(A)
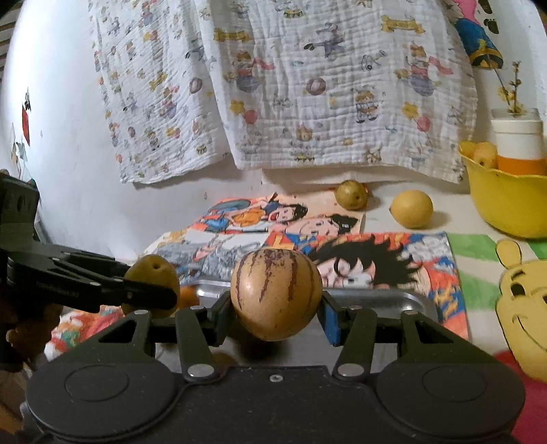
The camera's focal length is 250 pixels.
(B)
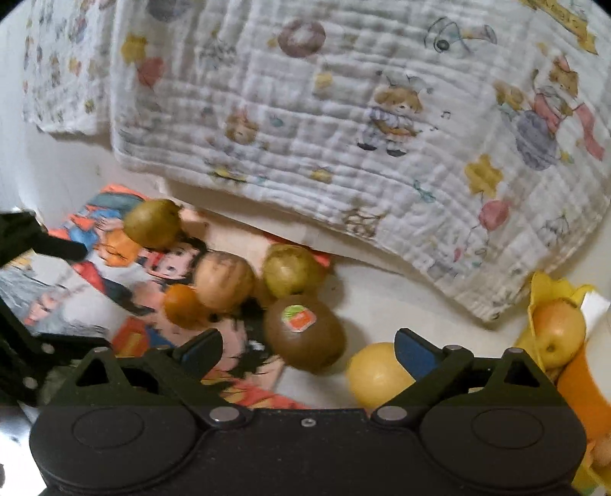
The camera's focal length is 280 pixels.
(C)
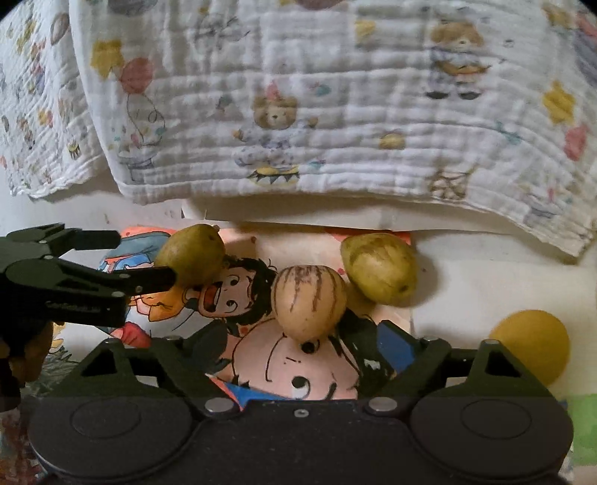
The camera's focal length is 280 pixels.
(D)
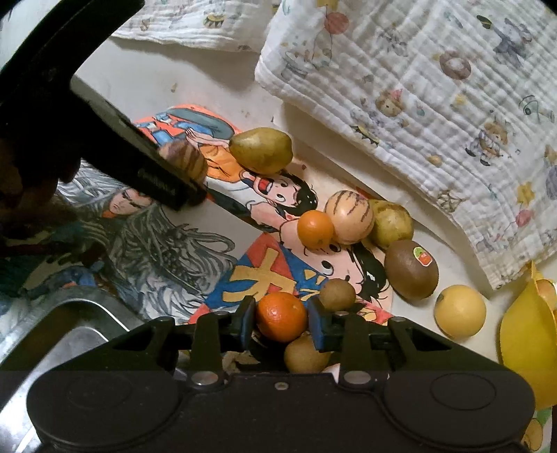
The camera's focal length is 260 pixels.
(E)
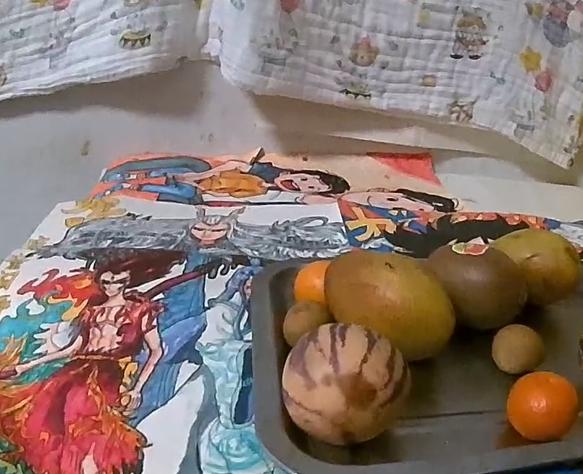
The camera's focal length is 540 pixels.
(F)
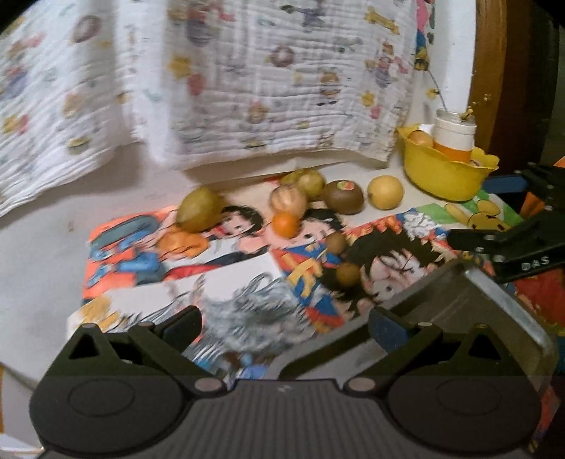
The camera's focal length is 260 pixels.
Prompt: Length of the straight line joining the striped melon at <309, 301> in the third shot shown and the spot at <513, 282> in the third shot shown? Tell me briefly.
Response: Straight line: 186 millimeters.

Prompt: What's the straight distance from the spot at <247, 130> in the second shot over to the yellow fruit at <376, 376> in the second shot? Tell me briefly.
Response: My estimate is 214 millimeters.

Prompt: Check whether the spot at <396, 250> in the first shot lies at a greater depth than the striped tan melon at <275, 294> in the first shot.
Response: Yep.

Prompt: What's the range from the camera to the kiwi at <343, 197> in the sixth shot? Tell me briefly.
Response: 360 millimeters or so.

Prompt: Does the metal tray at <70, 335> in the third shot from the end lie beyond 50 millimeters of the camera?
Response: Yep.

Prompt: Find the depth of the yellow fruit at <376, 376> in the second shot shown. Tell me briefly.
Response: Depth: 177 millimeters.

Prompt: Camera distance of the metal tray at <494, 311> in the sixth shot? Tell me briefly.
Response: Around 236 millimeters.

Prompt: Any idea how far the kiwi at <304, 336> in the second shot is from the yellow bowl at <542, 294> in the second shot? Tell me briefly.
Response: Approximately 199 millimeters.

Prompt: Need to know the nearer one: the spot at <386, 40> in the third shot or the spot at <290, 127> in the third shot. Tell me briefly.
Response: The spot at <386, 40> in the third shot.

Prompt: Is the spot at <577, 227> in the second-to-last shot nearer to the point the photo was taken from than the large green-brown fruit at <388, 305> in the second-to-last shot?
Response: Nope.

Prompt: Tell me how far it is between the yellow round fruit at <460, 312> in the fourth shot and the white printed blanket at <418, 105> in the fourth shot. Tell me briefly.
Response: roughly 215 millimeters

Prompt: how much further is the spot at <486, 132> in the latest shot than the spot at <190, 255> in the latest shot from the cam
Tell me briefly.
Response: 99 millimeters, approximately.

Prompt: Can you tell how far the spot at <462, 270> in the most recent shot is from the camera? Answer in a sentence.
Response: The spot at <462, 270> in the most recent shot sits about 282 millimeters away.

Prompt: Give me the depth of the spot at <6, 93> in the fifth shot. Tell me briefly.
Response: Roughly 562 millimeters from the viewpoint.

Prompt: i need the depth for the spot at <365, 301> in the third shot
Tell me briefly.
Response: It's roughly 216 millimeters from the lens.

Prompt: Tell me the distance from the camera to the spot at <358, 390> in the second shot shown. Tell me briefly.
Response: I'd estimate 186 millimeters.

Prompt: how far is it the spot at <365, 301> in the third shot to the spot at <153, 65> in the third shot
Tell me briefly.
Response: It comes to 237 millimeters.

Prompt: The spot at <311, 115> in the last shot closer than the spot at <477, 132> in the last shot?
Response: Yep.

